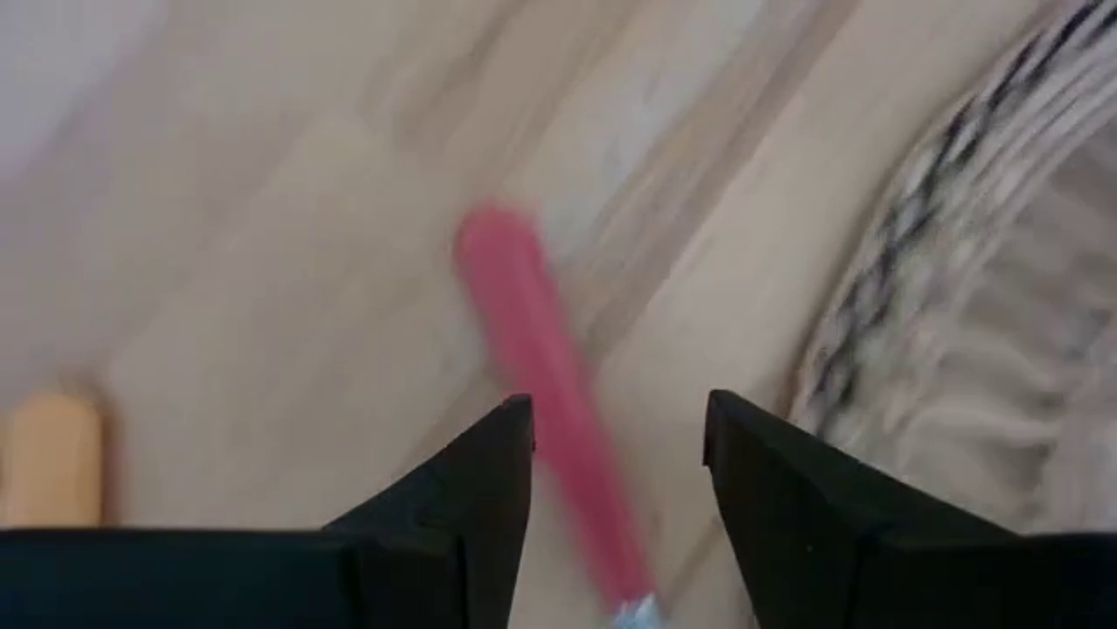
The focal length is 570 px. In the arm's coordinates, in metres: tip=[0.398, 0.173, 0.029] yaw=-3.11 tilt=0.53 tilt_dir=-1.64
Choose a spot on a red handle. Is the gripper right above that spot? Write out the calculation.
Red handle: pixel (531, 378)
Going straight down, the gripper lands at: (599, 413)
Error right in the picture: about -0.017 m
Error up in the picture: about 0.009 m
Picture right, in the arm's axes = (cos(yaw), sin(yaw)) = (cos(-3.11), sin(-3.11)) = (-1.000, -0.032)
Picture up, in the arm's axes = (-sin(yaw), cos(yaw)) = (0.032, -1.000)
Move = error right * picture right + error up * picture up = -0.017 * (-1.000, -0.032) + 0.009 * (0.032, -1.000) = (0.017, -0.008) m
Goal = tip + move = (0.398, 0.173) + (0.017, -0.008) = (0.415, 0.165) m
Distance to move = sqrt(0.017^2 + (-0.008)^2) = 0.019 m
Lined up (within 0.02 m)? 0.019 < 0.02, so yes
